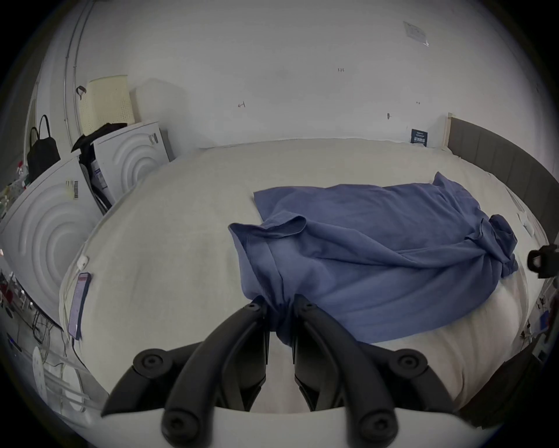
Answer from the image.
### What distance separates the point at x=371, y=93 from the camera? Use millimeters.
745

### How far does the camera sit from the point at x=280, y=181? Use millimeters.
398

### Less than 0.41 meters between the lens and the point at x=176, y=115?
No

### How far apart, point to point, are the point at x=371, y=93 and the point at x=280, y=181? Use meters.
1.014

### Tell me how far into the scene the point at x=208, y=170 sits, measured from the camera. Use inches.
21.5

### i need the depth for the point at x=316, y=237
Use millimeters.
200

